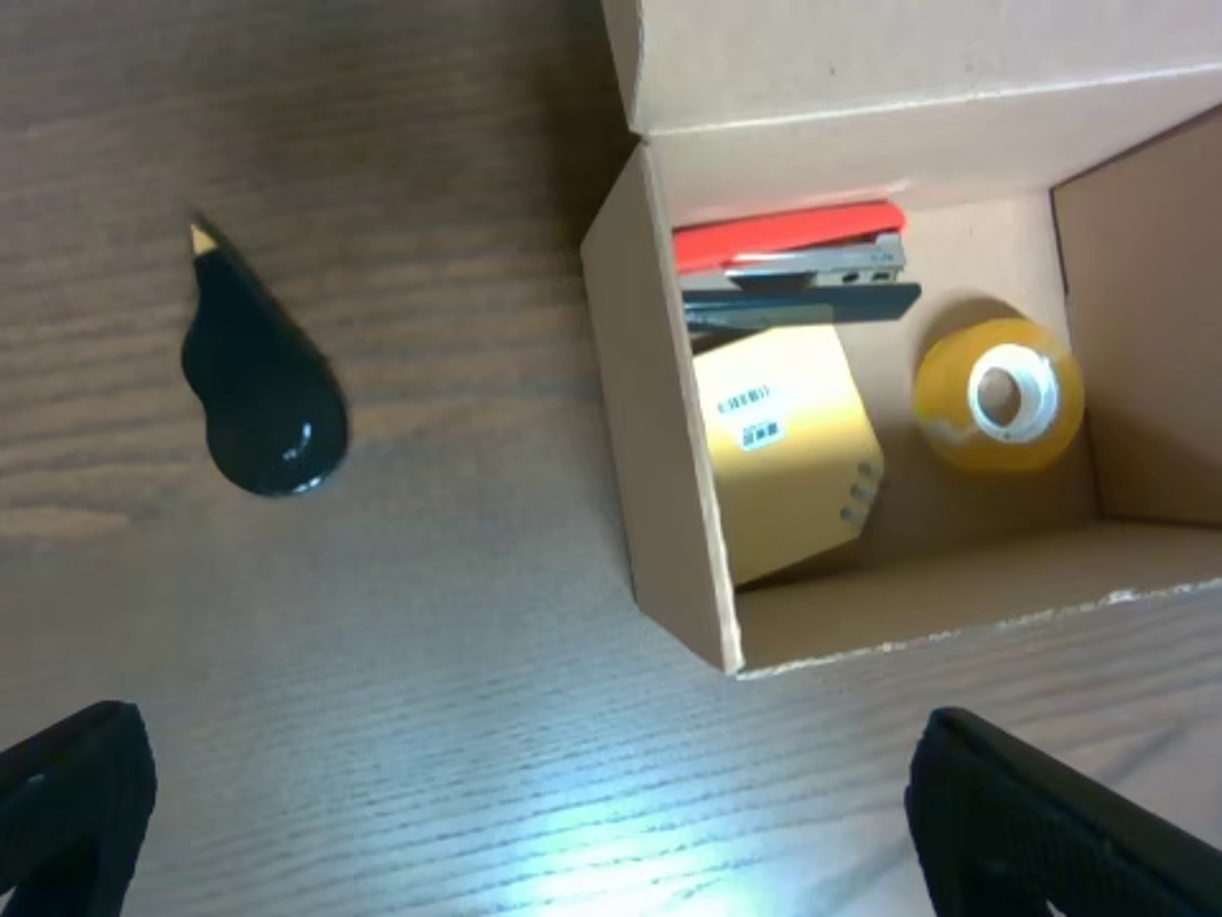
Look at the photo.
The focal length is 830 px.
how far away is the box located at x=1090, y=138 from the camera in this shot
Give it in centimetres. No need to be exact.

Approx. 26 cm.

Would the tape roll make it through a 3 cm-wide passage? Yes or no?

No.

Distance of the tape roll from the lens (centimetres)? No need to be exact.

Approx. 30 cm.

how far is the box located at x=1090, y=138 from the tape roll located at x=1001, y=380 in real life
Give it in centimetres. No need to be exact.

Approx. 8 cm.

